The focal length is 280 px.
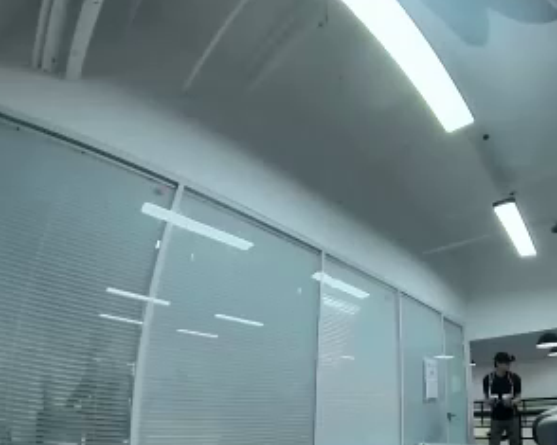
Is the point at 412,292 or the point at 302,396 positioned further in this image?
the point at 412,292

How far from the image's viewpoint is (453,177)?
307.1 centimetres

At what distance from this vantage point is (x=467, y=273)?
411.8 centimetres

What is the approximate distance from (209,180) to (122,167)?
53.1 centimetres

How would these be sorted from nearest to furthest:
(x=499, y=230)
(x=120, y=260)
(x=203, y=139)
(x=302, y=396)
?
(x=120, y=260), (x=302, y=396), (x=203, y=139), (x=499, y=230)

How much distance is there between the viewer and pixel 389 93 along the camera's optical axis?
2581 millimetres

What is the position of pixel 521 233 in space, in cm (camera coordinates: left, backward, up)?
(-253.4, -241.8, 6.4)

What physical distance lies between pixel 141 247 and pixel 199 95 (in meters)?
1.23

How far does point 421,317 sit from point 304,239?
6.187ft

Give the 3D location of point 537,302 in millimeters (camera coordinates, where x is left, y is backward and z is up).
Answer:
(-3865, -3106, -935)

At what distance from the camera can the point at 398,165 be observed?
3.16 metres

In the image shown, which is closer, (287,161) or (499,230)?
(287,161)

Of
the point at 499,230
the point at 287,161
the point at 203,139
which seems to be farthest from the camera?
the point at 499,230

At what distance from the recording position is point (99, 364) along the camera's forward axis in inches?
46.75

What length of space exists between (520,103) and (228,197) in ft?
9.07

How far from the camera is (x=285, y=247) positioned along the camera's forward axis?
2.14 meters

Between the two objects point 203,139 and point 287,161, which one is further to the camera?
point 287,161

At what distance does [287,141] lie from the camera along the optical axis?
261.4cm

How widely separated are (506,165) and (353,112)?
186.4 centimetres

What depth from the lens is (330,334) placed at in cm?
204.5

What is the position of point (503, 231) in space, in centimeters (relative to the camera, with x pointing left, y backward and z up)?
(-315.8, -339.8, 7.6)

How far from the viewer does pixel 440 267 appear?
12.341 feet

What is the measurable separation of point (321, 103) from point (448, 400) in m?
3.78
